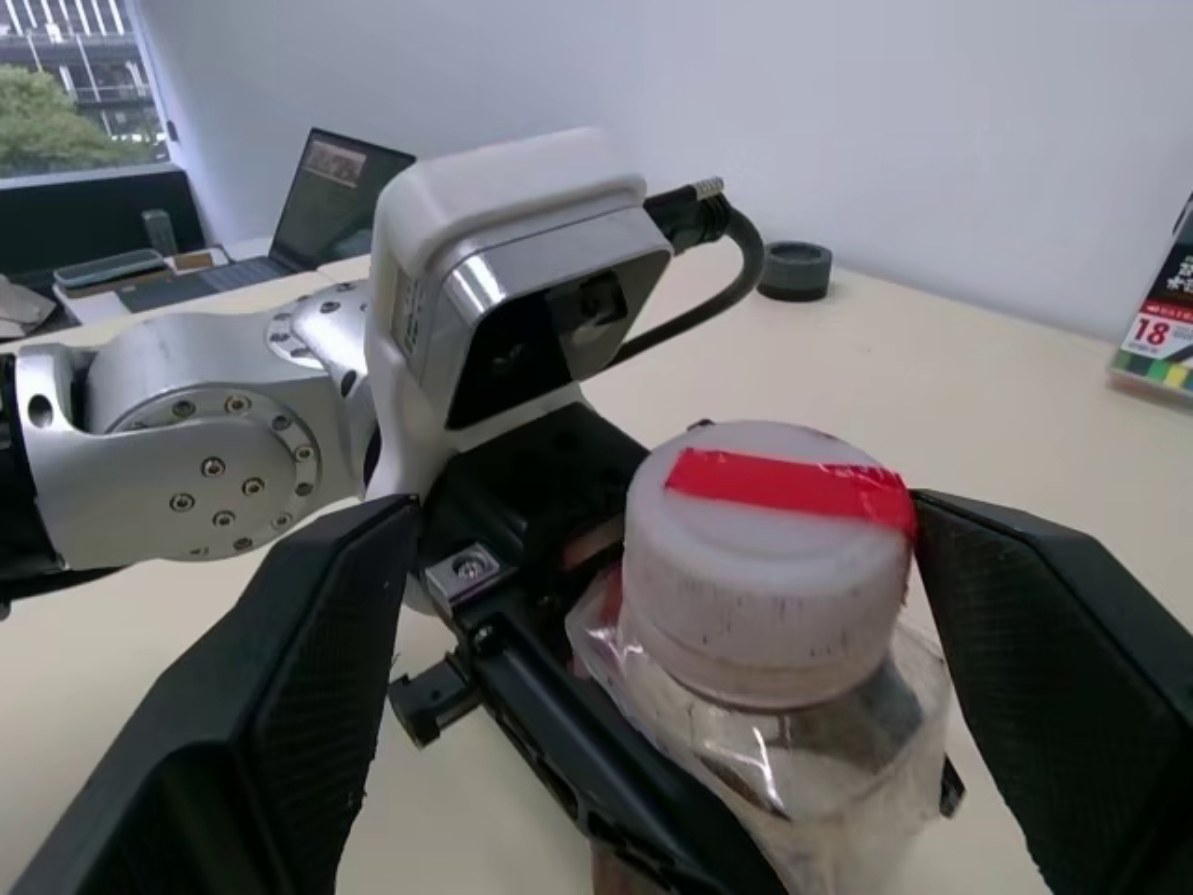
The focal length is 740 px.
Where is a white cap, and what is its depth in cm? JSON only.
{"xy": [765, 606], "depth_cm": 9.0}
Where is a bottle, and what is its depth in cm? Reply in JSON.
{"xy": [742, 634], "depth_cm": 9.3}
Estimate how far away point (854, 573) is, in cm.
9.0
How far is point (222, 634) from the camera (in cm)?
6.6
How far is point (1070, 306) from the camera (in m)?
0.596
